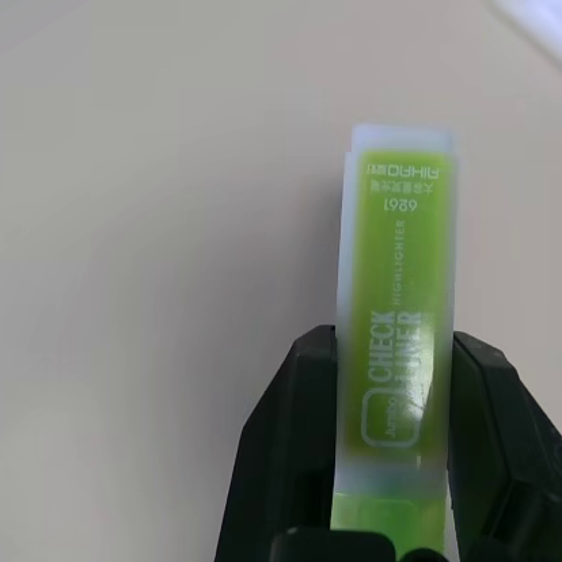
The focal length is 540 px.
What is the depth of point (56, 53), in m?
0.17
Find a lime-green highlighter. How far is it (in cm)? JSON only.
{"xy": [395, 292], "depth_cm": 10.9}
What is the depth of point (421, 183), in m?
0.11
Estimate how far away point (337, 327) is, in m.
0.11
